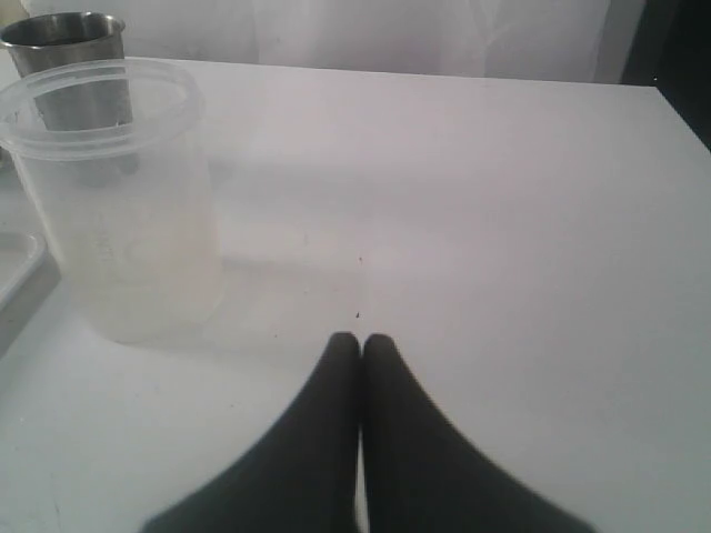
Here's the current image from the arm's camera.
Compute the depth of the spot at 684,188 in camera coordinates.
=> About 19.0 in.
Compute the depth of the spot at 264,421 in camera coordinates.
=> About 11.1 in.
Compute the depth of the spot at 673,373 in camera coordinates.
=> About 12.4 in.
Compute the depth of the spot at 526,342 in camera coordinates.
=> About 13.0 in.
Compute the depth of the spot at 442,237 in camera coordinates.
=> About 16.4 in.
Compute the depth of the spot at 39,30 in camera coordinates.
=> About 17.8 in.
